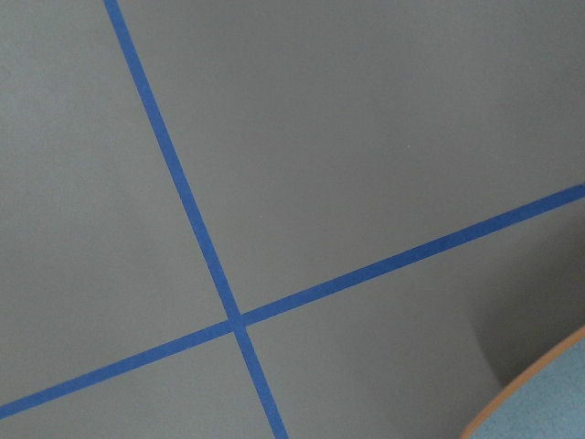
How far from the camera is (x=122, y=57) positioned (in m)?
0.33

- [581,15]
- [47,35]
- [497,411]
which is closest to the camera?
[497,411]

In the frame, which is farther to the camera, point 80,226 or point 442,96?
point 80,226

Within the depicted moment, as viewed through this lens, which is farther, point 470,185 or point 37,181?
point 37,181

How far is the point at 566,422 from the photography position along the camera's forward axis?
0.25m

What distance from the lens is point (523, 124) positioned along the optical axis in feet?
0.99

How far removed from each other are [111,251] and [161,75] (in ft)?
0.47

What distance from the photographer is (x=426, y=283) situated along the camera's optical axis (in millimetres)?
310

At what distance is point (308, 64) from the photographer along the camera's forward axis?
1.033ft

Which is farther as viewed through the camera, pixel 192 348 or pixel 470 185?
pixel 192 348

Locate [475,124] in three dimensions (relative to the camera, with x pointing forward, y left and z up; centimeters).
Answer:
(30.5, -13.2, 6.9)

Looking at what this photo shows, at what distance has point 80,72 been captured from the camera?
33.2 cm

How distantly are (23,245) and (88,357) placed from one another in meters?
0.10

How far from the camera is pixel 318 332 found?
320mm

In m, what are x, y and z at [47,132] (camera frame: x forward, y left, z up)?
(0.336, 0.195, 0.071)

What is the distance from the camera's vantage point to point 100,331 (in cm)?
33.7

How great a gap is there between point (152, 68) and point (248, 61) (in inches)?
2.96

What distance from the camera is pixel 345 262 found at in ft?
1.04

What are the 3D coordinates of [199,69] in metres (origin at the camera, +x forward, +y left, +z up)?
(0.323, 0.071, 0.115)

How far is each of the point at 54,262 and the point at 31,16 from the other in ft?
0.65

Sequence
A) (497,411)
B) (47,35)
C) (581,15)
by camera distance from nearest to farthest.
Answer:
(497,411), (581,15), (47,35)

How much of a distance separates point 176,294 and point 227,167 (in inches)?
4.15

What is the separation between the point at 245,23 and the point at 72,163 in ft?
0.57
